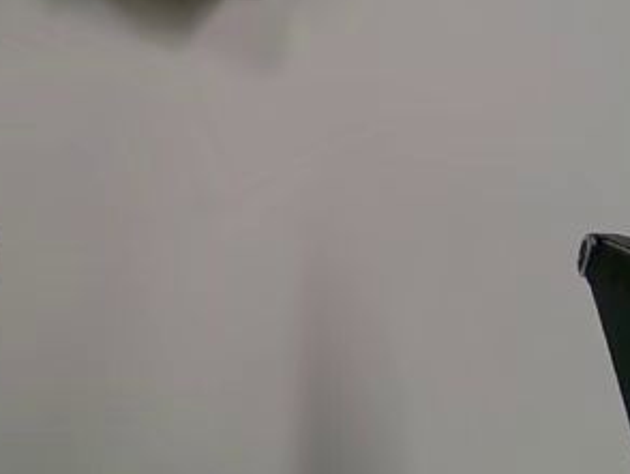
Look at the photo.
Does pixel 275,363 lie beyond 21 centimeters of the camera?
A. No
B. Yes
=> A.
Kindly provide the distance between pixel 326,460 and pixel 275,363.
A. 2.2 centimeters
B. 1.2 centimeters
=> A.
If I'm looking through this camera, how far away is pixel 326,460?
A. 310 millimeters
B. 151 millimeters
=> B.
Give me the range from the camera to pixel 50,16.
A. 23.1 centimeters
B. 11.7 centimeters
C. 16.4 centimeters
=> A.
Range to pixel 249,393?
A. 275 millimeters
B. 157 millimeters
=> B.
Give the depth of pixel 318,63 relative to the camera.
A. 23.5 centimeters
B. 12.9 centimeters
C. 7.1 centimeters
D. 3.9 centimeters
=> A.
